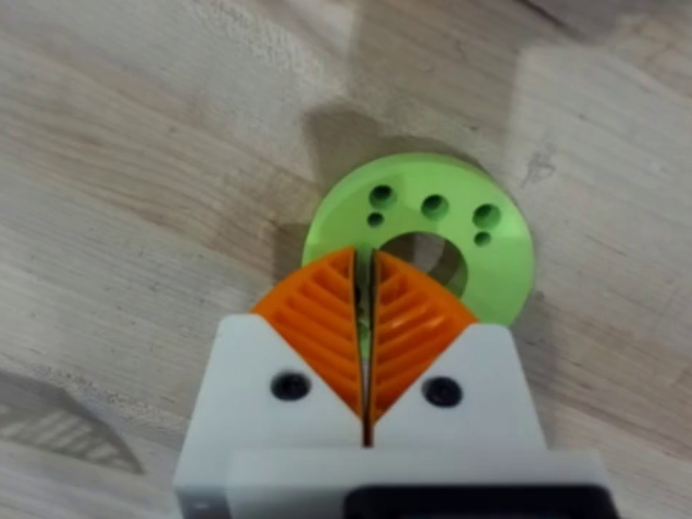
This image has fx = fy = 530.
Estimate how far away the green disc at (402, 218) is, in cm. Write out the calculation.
Real span ≈ 8.9 cm
Edges: (328, 195), (534, 261)
Span in the image = √((534 − 328)² + (261 − 195)²) = 216 px
Distance from the camera = focal length × real span / span in the image = 530 × 8.9 / 216 = 21.8 cm
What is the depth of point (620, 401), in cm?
25.7
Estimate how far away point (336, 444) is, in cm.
10.4
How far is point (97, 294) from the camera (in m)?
0.233
